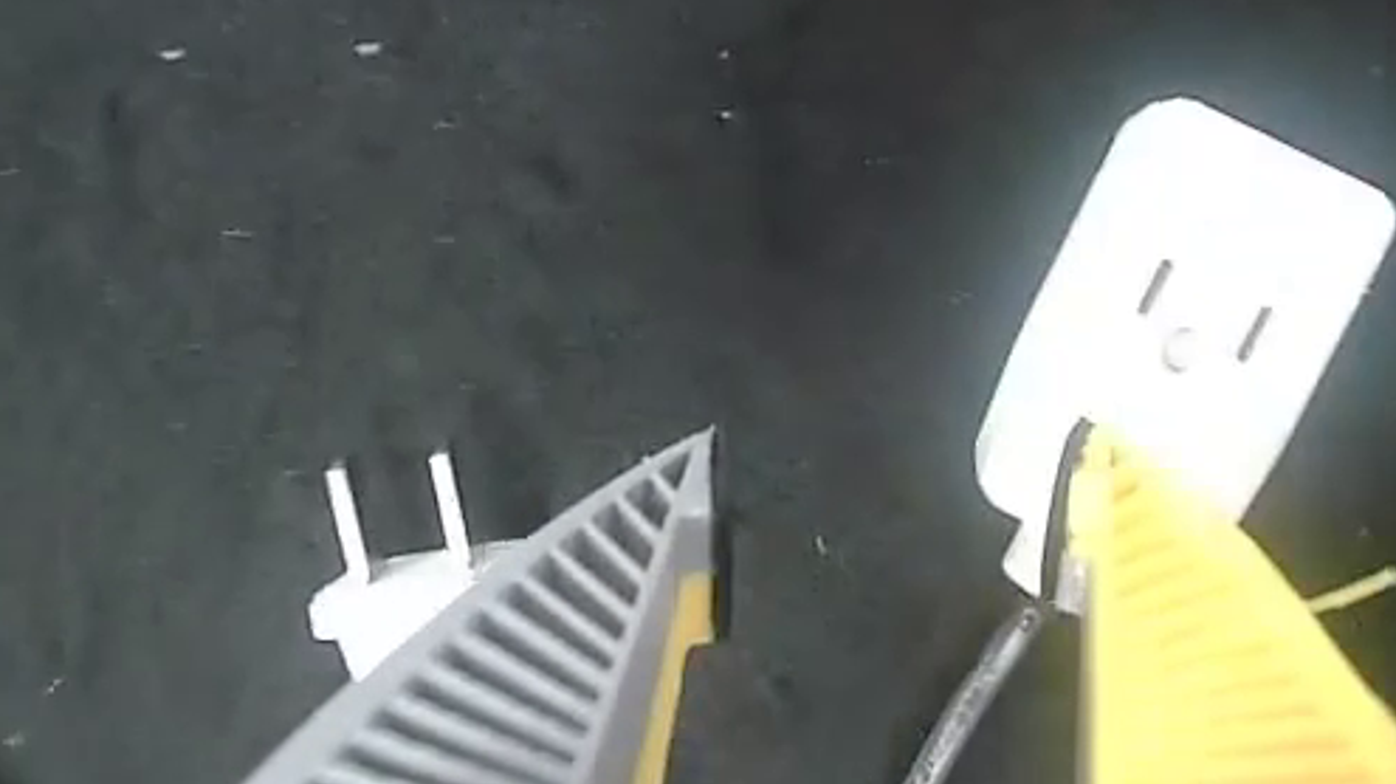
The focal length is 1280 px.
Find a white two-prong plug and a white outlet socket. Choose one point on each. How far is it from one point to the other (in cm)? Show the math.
White two-prong plug: at (384, 568), depth: about 16.7 cm
White outlet socket: at (1199, 297), depth: about 15.9 cm
Gap in the image plane: about 11.0 cm
Depth gap = 16.7 - 15.9 = 0.8 cm
Straight-line distance = sqrt(gap in the image plane^2 + depth gap^2) = sqrt(11.0^2 + 0.8^2) = 11.0 cm
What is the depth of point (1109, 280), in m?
0.160
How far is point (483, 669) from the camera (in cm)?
9.3
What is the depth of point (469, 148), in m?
0.167
